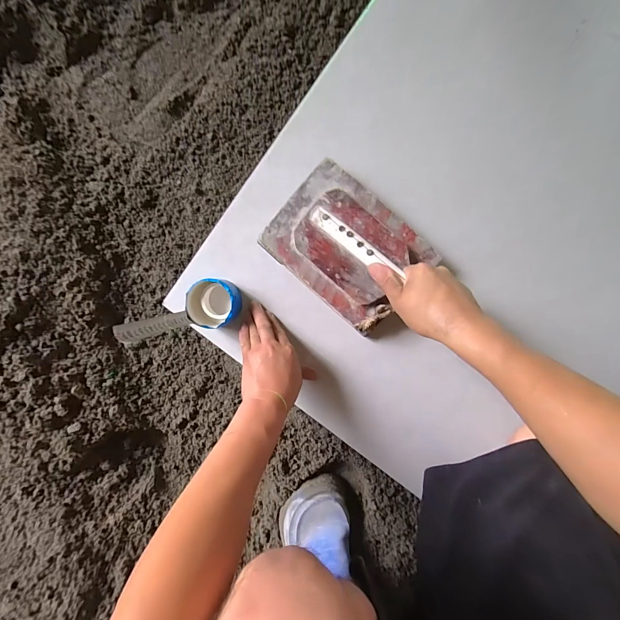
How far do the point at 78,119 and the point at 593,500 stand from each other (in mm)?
848

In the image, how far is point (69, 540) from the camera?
0.496 m

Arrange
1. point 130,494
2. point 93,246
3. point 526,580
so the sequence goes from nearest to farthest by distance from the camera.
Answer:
point 526,580
point 93,246
point 130,494

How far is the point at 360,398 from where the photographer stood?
0.502 m

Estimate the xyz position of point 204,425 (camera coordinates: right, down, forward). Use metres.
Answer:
(-0.177, 0.192, 0.521)

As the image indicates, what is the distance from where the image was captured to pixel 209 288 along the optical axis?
485 millimetres

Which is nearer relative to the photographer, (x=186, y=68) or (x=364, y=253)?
(x=364, y=253)

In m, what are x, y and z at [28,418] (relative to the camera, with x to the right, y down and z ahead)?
(-0.437, 0.168, 0.484)

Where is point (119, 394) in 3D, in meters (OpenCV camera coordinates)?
(-0.308, 0.136, 0.504)

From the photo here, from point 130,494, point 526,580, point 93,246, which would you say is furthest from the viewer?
point 130,494

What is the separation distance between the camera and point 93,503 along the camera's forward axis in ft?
1.731

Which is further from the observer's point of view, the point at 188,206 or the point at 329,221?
the point at 188,206

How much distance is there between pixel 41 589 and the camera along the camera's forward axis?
0.481 m

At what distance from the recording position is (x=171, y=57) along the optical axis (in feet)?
1.722

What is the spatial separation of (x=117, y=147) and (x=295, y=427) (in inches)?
21.58

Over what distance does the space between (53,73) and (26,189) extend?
23.0 cm

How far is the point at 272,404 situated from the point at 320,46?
516 mm

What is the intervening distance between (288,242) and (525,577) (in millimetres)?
485

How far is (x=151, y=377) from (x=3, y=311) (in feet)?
0.733

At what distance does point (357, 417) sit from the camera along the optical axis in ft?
1.659

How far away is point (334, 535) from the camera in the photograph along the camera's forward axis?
488 mm

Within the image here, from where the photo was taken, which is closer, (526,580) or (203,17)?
(526,580)

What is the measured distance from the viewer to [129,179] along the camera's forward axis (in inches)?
19.50
